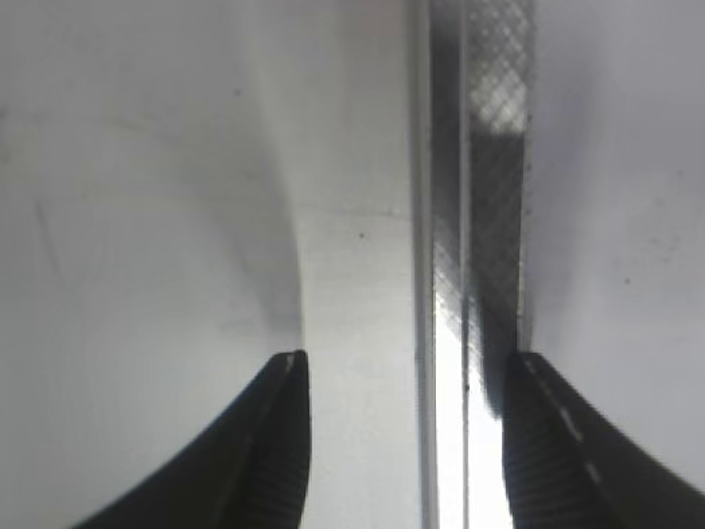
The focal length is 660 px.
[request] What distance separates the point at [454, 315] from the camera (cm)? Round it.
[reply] 13 cm.
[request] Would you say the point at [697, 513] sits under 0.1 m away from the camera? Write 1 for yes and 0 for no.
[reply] 1
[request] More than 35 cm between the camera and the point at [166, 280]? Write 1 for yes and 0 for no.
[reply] 0
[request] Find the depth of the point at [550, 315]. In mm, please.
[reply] Approximately 143 mm.
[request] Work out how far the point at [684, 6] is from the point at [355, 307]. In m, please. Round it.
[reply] Best guess: 0.09 m.
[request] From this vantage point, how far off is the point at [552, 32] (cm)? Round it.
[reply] Estimated at 12 cm.
